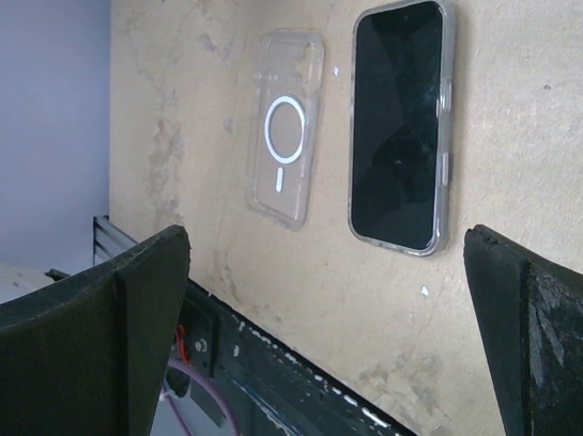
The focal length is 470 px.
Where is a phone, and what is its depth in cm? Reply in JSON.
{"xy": [403, 30], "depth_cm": 27.7}
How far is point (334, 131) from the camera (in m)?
0.341
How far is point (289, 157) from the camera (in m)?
0.379
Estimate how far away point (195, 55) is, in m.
0.488
